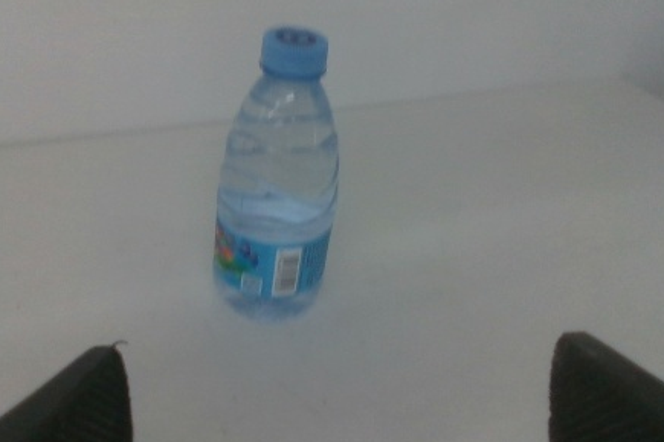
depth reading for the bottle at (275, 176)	333 millimetres
